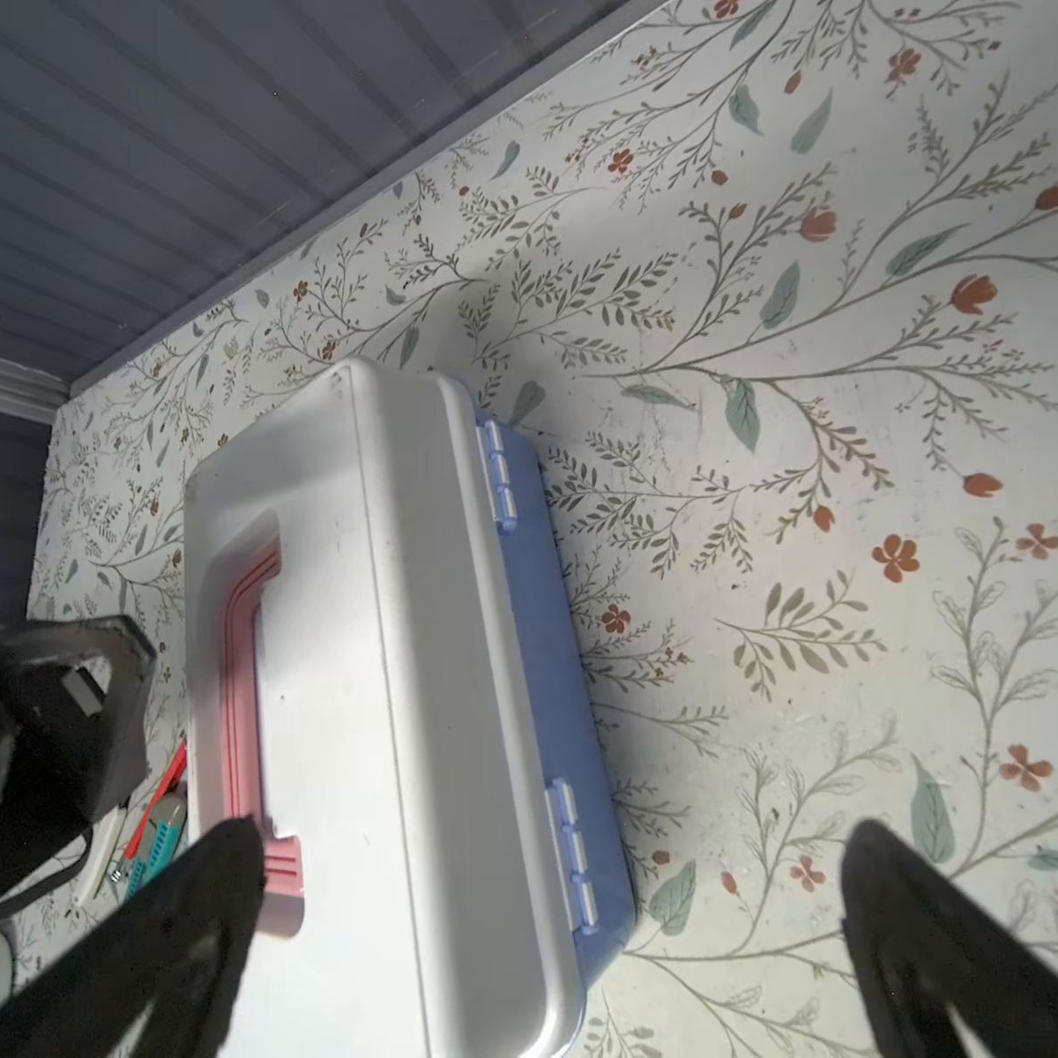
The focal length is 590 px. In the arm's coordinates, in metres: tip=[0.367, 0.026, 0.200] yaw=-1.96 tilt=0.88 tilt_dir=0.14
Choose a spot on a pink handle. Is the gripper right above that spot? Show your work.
Pink handle: pixel (243, 777)
Going straight down, the gripper lands at: (779, 746)
Error right in the image ~ -0.188 m
Error up in the image ~ -0.009 m
Image right, in the arm's axes = (cos(yaw), sin(yaw)) = (cos(-1.96), sin(-1.96)) = (-0.379, -0.925)
Image up, in the arm's axes = (-sin(yaw), cos(yaw)) = (0.925, -0.379)
Move = error right * image right + error up * image up = -0.188 * (-0.379, -0.925) + (-0.009) * (0.925, -0.379) = (0.063, 0.177) m
Goal = tip + move = (0.367, 0.026) + (0.063, 0.177) = (0.430, 0.203) m
Length of the move = sqrt(0.063**2 + 0.177**2) = 0.188 m
Lined up (within 0.02 m)? 0.188 >= 0.02, so no
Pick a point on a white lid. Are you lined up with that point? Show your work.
White lid: pixel (426, 960)
Going straight down, the gripper lands at: (779, 746)
Error right in the image ~ -0.086 m
Error up in the image ~ -0.053 m
Image right, in the arm's axes = (cos(yaw), sin(yaw)) = (cos(-1.96), sin(-1.96)) = (-0.379, -0.925)
Image up, in the arm's axes = (-sin(yaw), cos(yaw)) = (0.925, -0.379)
Move = error right * image right + error up * image up = -0.086 * (-0.379, -0.925) + (-0.053) * (0.925, -0.379) = (-0.016, 0.100) m
Goal = tip + move = (0.367, 0.026) + (-0.016, 0.100) = (0.351, 0.126) m
Length of the move = sqrt((-0.016)**2 + 0.100**2) = 0.101 m
Lined up (within 0.02 m)? 0.101 >= 0.02, so no
